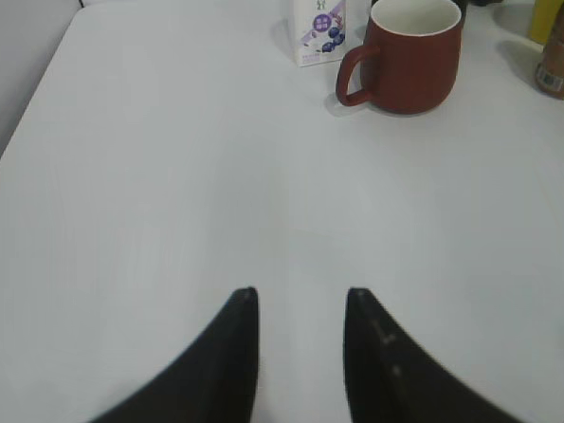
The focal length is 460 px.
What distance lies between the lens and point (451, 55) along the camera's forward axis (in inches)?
15.58

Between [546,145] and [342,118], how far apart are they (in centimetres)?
17.8

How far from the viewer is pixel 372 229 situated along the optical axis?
0.36 metres

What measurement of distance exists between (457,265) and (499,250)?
3.3 centimetres

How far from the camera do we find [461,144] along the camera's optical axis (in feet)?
1.34

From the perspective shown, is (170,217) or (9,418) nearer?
(9,418)

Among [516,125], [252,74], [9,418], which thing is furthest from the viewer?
[252,74]

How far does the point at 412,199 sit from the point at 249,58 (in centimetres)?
26.4

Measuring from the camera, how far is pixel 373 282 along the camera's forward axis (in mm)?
328

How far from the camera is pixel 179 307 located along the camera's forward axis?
0.33 meters

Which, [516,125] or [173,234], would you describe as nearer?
[173,234]

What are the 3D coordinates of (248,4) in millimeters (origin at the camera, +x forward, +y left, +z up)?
(607, 43, 272)

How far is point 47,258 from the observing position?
1.196 ft

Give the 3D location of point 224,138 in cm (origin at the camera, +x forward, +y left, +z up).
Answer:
(43.8, 5.5, 6.8)

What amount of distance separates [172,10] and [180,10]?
1.2 cm

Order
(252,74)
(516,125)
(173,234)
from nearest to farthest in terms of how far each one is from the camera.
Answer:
(173,234), (516,125), (252,74)

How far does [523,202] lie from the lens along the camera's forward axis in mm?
362

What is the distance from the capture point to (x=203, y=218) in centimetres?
37.8

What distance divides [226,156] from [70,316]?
0.18m

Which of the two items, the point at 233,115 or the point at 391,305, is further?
the point at 233,115

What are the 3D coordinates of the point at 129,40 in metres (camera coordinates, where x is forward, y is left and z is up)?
(0.569, 0.186, 0.209)

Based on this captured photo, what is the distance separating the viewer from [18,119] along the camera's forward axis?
507 mm

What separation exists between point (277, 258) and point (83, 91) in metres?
0.31
